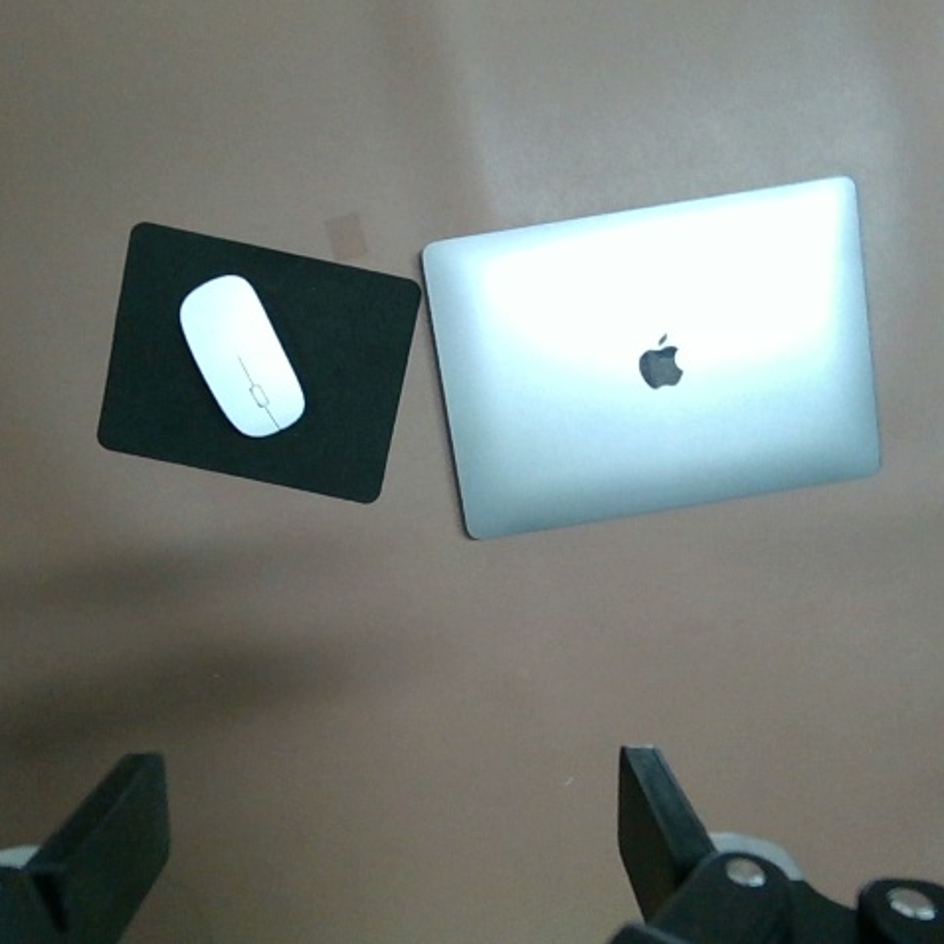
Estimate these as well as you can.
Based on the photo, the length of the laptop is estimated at 304 mm.
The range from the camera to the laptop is 538 mm.
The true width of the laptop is 210 mm.
